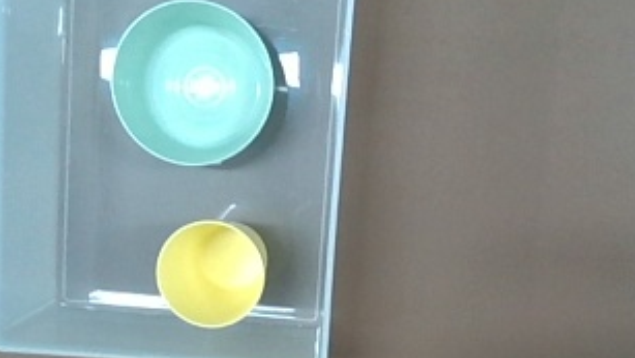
Grasp planning: width of the mint green bowl?
1: 18.2 inches
2: 9.4 inches
3: 4.8 inches
Answer: 3
Would you mind estimating how wide the yellow cup is?
1: 3.0 inches
2: 1.4 inches
Answer: 1
